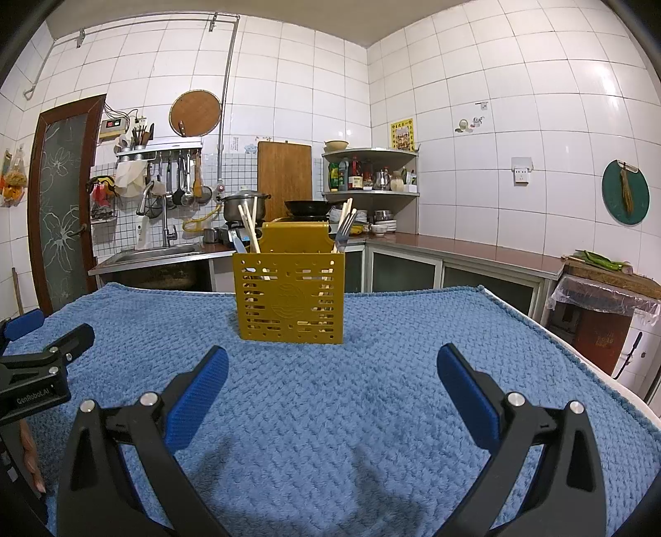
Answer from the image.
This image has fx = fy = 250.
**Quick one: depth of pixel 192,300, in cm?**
49.8 cm.

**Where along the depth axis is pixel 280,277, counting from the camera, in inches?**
13.1 in.

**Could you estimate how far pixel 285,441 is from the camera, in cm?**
18.1 cm.

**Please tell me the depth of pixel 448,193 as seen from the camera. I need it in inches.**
63.2 in.

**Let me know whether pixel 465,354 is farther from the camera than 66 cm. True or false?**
False.

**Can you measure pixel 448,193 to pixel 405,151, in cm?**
44.9 cm.

